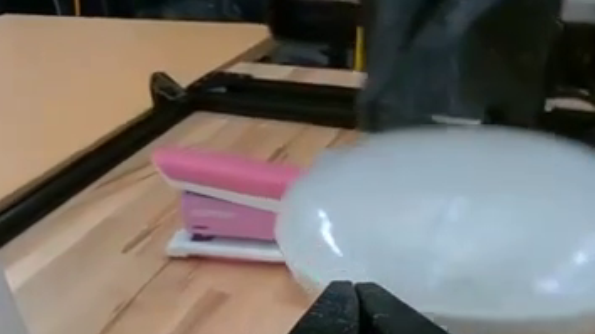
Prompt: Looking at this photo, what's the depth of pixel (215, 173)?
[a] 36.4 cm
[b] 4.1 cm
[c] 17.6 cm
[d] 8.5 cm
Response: a

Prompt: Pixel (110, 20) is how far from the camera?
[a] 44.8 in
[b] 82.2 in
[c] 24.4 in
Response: a

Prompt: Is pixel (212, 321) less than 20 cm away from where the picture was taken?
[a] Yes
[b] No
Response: b

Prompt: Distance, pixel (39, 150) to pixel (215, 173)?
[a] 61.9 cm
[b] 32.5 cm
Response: b

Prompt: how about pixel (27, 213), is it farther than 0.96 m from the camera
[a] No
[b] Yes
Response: a

